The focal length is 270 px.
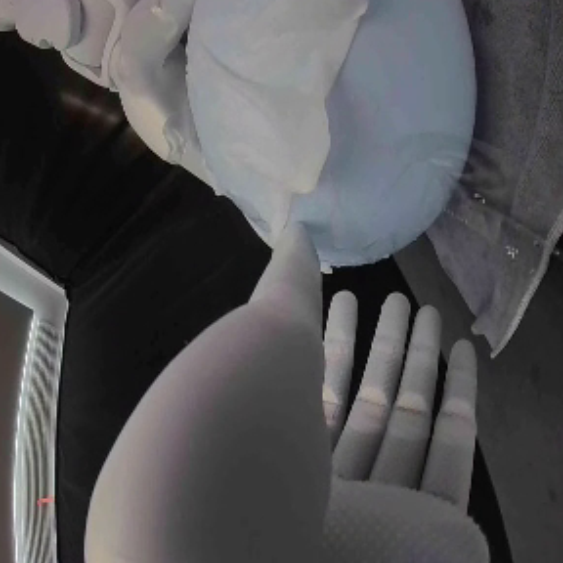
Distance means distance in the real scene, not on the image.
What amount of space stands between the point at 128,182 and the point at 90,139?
0.264 meters

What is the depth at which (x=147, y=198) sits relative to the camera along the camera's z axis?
1236 mm

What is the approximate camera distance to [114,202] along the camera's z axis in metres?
1.178

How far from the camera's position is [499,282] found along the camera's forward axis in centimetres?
14.5

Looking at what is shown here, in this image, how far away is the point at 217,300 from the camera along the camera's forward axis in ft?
2.757

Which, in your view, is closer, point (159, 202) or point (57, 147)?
point (57, 147)

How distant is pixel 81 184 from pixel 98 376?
726mm

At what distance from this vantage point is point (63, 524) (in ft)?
2.639

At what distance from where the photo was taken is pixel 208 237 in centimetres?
95.8

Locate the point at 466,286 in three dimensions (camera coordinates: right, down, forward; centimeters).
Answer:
(15.7, -0.2, 19.8)

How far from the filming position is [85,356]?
1071mm

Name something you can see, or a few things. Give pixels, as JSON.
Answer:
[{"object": "white sheet mask", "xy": [270, 67]}]

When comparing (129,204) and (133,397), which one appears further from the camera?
(129,204)

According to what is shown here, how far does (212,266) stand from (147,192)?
0.641 metres

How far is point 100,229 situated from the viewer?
122.7 centimetres

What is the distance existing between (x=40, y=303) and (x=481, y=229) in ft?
5.718

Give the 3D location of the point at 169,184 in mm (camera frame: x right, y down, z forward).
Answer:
(-529, -385, 1191)
